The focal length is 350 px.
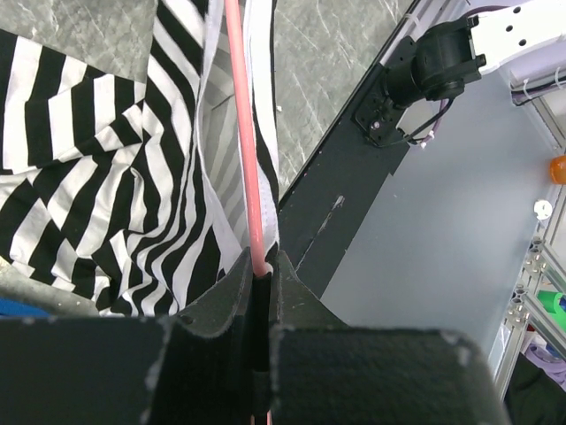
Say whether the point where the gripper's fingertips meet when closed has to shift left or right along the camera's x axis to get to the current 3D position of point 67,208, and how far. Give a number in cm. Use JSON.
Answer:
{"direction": "left", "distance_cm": 20.6}

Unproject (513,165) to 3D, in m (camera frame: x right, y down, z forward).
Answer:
(0.478, -0.102, 0.707)

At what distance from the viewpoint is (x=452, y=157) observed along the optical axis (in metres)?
0.616

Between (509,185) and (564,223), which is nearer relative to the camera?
(509,185)

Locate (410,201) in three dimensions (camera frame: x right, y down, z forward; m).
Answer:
(0.209, -0.022, 0.560)

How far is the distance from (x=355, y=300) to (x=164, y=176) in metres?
0.314

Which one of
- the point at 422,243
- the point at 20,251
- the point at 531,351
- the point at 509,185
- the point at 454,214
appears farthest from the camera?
the point at 531,351

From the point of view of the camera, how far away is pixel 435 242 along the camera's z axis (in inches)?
22.99

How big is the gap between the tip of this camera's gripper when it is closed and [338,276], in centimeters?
35.4

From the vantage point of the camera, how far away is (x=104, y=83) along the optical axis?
35.6cm

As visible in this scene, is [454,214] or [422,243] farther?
[454,214]

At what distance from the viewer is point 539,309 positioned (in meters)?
0.704

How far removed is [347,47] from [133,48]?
0.306 metres

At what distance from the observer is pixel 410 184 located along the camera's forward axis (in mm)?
562

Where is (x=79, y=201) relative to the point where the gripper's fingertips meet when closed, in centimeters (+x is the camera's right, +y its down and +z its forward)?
(-19.7, -3.1, 19.5)

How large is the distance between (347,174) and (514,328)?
0.496 m

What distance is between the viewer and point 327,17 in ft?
1.663

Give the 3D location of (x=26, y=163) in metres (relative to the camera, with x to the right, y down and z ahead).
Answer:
(-0.237, -0.048, 0.317)

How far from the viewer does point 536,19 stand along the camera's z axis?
0.372m

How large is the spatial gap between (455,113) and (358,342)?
0.697 m

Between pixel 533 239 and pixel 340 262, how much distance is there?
0.511 metres

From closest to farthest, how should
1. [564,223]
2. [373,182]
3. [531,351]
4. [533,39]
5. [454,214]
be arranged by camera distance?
[533,39] → [373,182] → [454,214] → [564,223] → [531,351]

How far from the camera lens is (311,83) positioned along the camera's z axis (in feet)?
1.597

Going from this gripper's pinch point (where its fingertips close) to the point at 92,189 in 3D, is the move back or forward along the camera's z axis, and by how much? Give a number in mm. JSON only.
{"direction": "forward", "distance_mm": 202}

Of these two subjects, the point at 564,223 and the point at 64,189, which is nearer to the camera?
the point at 64,189

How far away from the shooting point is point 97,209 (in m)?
0.353

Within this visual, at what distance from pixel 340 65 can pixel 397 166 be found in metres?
0.178
